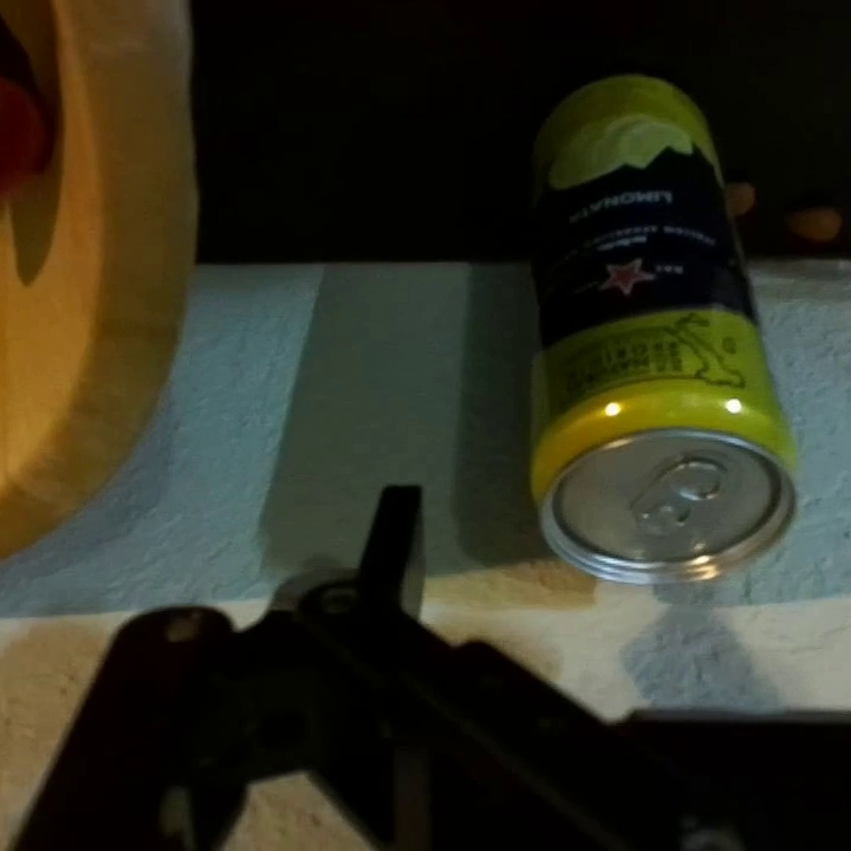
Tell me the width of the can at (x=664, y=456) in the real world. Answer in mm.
49 mm
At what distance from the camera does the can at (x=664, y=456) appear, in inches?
6.7 in
